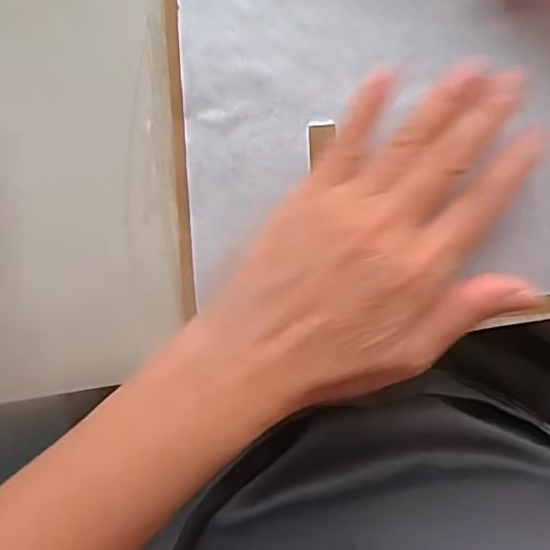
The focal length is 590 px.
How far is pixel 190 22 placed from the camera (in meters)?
0.284

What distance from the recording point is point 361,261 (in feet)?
0.764

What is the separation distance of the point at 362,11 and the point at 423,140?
0.080 meters

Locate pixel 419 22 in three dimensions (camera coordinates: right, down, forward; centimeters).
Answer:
(7.1, -12.5, 27.4)

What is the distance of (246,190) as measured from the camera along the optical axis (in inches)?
11.53

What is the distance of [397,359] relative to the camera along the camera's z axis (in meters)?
0.245

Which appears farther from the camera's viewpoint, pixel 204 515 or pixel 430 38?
pixel 204 515

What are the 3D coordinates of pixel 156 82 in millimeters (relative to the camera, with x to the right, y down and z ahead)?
(-59, -99, 291)

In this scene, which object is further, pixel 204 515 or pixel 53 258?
pixel 204 515

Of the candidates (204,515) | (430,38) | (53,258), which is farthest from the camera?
(204,515)

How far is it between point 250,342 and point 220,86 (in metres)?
0.131

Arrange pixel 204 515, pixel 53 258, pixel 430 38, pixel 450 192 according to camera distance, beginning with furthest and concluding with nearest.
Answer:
pixel 204 515 > pixel 53 258 > pixel 430 38 > pixel 450 192

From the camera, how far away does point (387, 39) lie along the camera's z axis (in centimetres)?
27.7

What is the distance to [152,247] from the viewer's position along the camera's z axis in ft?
0.990

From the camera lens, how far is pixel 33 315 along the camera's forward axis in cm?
30.9

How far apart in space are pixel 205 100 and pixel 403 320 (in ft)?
0.479

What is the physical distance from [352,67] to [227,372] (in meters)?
0.157

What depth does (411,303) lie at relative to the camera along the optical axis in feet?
0.772

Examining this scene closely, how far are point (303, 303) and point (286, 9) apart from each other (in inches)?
5.86

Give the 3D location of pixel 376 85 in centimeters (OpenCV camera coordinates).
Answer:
(4.5, -8.4, 25.0)

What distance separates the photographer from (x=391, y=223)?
234 mm

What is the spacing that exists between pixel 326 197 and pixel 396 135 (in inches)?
1.64
